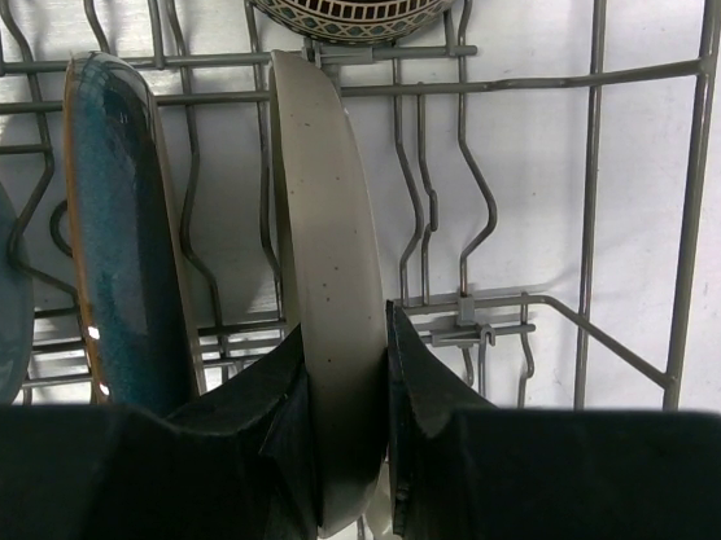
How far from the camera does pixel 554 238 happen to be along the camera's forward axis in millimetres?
246

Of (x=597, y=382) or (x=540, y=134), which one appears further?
(x=597, y=382)

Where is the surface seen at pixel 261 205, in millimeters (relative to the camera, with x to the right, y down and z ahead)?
(-43, -28, 225)

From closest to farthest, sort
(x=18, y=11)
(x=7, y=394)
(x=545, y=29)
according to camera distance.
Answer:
1. (x=7, y=394)
2. (x=18, y=11)
3. (x=545, y=29)

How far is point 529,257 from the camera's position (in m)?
0.247

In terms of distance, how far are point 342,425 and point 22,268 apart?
144 mm

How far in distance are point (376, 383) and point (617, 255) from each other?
19.2 centimetres

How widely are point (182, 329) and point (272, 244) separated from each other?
0.119m

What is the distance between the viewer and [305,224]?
0.110 meters

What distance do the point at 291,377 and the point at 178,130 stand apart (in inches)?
6.12

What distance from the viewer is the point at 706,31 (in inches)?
8.59

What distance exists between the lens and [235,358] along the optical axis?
0.241 m

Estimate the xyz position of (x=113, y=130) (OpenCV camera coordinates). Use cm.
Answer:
(-5.3, -3.0, 10.9)

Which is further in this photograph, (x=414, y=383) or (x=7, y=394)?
(x=7, y=394)

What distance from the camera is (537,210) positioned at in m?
0.240

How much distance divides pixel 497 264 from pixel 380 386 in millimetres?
151

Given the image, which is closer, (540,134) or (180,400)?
(180,400)

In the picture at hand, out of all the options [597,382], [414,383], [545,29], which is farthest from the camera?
[597,382]

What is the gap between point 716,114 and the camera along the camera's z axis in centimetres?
23.7

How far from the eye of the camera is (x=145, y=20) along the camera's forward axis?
199 millimetres

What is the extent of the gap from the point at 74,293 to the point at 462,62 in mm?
196

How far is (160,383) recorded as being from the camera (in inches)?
4.24

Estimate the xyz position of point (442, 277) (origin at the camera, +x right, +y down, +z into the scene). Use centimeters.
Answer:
(4.0, 0.4, 24.4)
